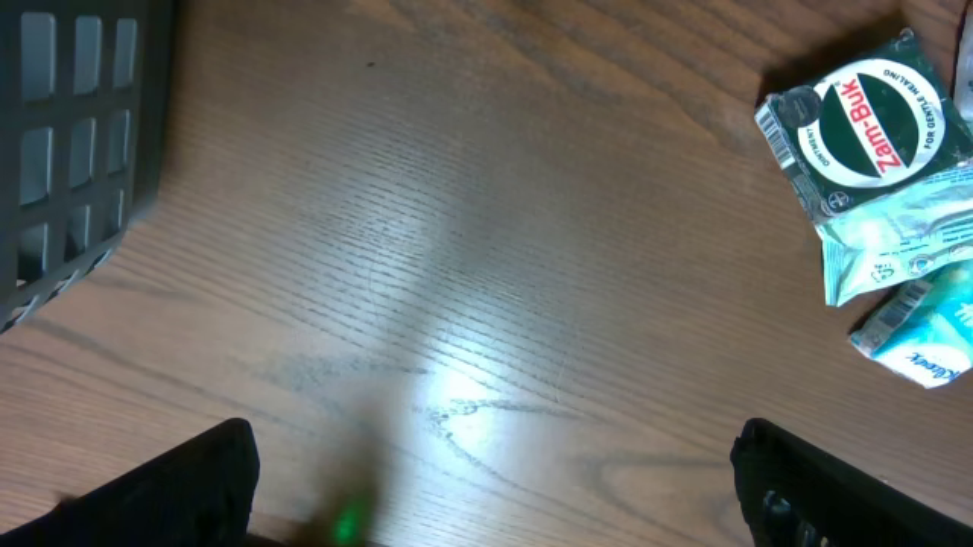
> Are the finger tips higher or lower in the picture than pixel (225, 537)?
Higher.
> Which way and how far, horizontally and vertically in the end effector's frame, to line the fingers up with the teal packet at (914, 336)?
8.9 in to the right, 2.8 in down.
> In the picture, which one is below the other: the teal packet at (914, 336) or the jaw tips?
The jaw tips.
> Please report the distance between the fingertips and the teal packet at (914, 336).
10.9 in.
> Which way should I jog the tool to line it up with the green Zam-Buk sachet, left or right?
Right.
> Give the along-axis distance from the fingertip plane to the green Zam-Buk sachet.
5.8 in.
